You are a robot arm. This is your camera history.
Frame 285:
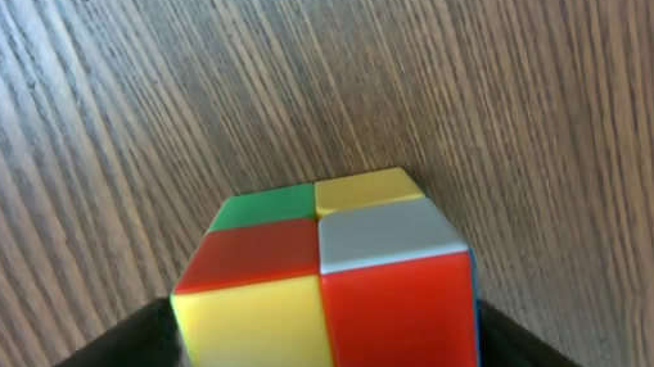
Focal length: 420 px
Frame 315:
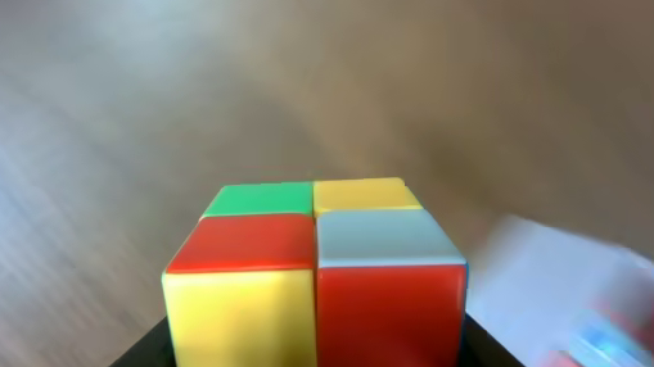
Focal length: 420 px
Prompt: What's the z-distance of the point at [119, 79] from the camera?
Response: Roughly 8.9 inches from the viewpoint.

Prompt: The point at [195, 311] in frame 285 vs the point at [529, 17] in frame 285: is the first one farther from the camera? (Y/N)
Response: N.

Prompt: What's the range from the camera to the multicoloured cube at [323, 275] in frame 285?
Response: The multicoloured cube at [323, 275] in frame 285 sits about 2.7 inches away.

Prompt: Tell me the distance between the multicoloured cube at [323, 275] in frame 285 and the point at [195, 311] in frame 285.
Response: Approximately 0.9 inches.

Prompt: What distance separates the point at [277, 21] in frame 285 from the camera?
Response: Approximately 4.1 inches.

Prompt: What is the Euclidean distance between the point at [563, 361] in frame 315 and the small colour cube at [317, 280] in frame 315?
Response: 11.6 inches or so.

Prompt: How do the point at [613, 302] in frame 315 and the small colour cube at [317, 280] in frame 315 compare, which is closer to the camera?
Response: That's the small colour cube at [317, 280] in frame 315.

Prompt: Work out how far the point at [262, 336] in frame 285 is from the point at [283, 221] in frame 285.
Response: It's about 1.1 inches.

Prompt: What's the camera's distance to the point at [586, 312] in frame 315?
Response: That's 11.4 inches.

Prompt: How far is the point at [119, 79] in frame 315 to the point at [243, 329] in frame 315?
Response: Estimated: 7.9 inches.

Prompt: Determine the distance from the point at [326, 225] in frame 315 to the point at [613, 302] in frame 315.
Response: Approximately 11.8 inches.

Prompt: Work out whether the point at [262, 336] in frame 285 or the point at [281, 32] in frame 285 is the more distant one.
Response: It's the point at [281, 32] in frame 285.

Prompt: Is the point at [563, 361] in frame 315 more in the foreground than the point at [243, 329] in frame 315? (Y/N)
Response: N.

